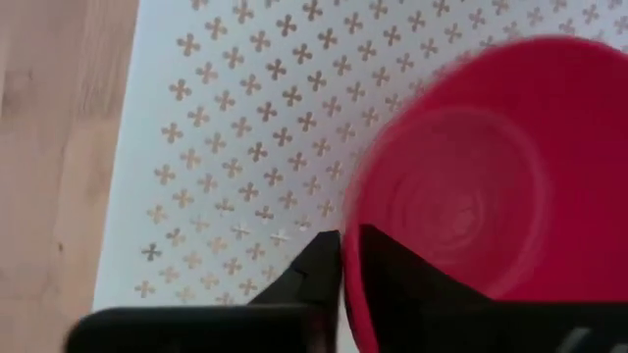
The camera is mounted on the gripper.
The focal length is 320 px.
- depth at the spot at pixel (395, 280): 69 millimetres
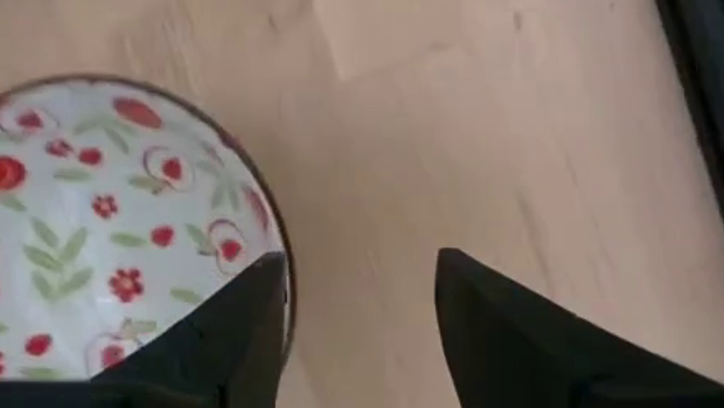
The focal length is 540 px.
- depth at the spot at pixel (124, 327): 189 millimetres
